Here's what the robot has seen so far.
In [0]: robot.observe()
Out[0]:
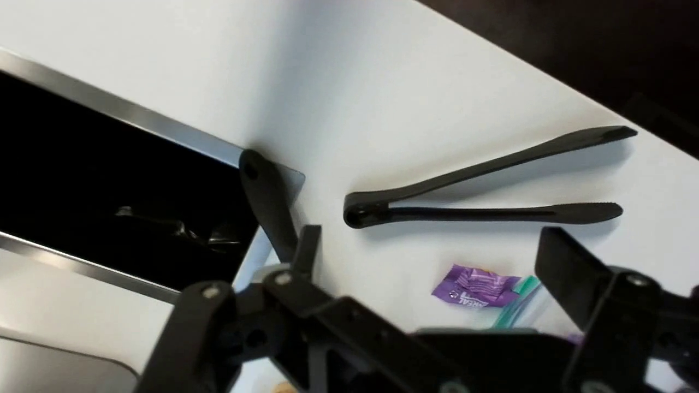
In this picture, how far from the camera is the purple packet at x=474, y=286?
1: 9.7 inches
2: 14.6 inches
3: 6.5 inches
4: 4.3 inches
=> 2
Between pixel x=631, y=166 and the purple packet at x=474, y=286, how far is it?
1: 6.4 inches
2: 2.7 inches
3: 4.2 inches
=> 1
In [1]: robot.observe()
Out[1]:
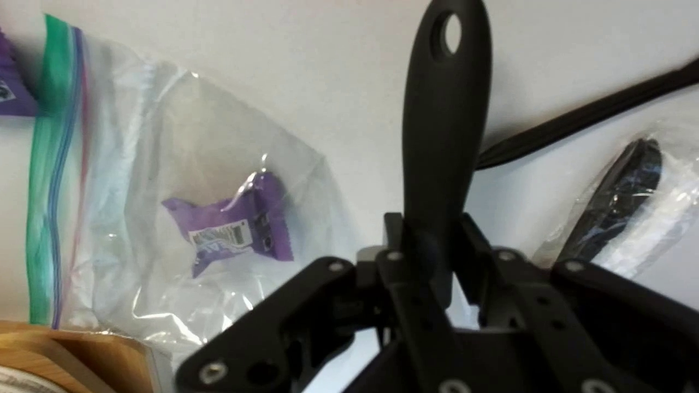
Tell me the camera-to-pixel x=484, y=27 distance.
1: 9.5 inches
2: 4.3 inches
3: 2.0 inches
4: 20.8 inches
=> 2
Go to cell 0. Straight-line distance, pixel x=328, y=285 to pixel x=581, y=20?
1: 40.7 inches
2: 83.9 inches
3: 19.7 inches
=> 1
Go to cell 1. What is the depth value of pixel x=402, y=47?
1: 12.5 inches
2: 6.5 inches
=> 2
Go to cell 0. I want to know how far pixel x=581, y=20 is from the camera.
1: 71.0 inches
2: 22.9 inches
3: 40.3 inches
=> 3
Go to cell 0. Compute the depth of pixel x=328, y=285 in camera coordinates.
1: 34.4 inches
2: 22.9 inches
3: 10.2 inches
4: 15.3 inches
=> 4
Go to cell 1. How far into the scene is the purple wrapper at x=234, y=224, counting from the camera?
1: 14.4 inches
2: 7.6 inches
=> 2
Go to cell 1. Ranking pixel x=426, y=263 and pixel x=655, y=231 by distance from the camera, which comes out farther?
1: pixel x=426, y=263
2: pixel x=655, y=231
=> 2
